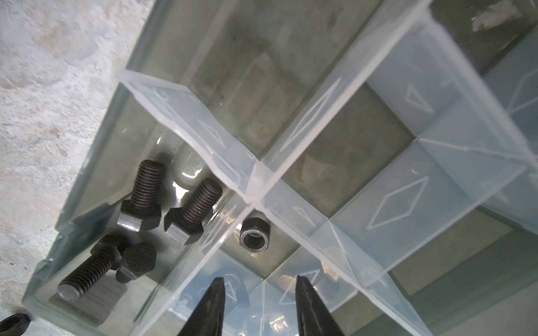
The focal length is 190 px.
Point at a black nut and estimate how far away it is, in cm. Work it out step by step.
Pixel: (255, 233)
Edge pixels: (253, 251), (256, 217)
Size in the image = √((256 - 253)² + (251 - 217)²) = 34 px
Actual size ≈ 2.3 cm
Distance = focal length · actual size / size in the image = 190 · 2.3 / 34 = 12.9 cm
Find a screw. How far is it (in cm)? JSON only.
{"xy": [107, 250], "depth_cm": 14.5}
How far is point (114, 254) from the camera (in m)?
0.15
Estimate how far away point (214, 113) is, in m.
0.12
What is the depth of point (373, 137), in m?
0.12
